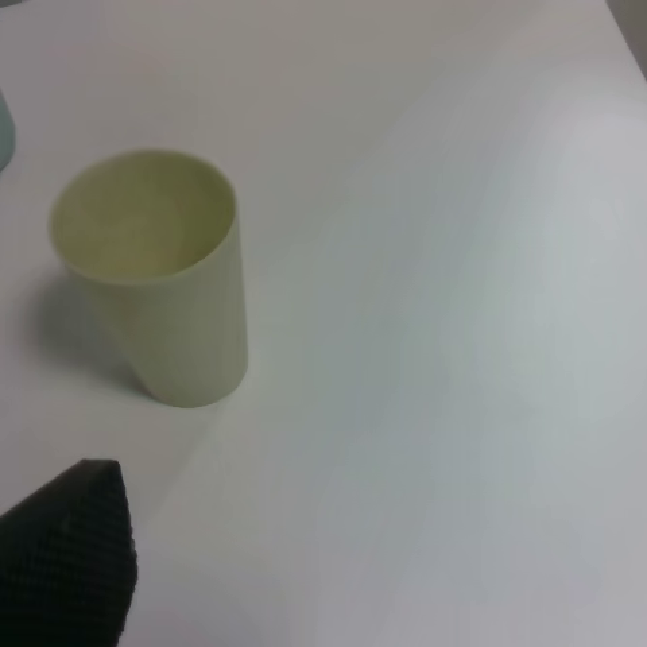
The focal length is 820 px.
[request] Which way to the cup at pixel column 144, row 228 from the tool tip, left or right?
A: left
B: right
[reply] A
[request] Would the hand remain short of the cup at pixel column 144, row 228 following a 20 in forward move along its axis?
A: Yes
B: No
[reply] B
